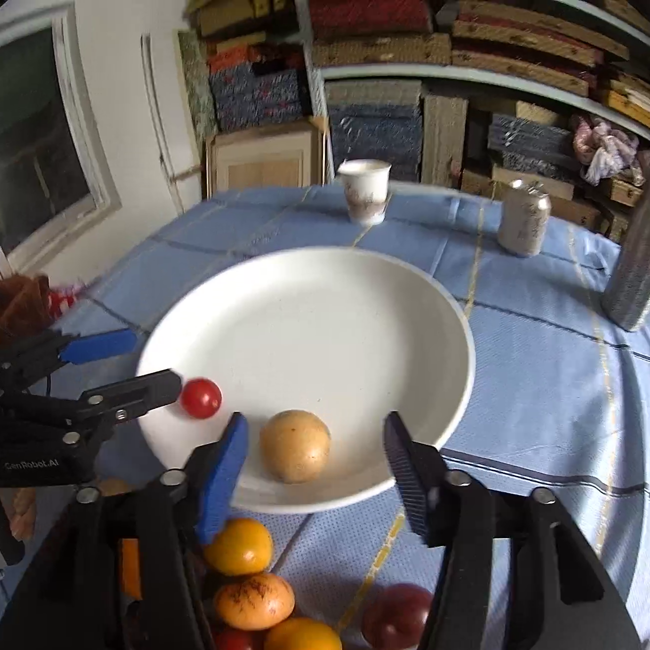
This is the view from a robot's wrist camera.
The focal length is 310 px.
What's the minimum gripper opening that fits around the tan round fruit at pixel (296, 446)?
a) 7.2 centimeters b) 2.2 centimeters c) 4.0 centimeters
c

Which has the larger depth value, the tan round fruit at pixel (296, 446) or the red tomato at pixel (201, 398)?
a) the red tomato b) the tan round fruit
a

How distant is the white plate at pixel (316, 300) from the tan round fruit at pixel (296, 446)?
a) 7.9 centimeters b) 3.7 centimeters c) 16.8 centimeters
c

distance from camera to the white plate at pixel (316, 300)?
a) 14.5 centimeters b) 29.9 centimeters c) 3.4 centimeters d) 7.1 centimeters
b

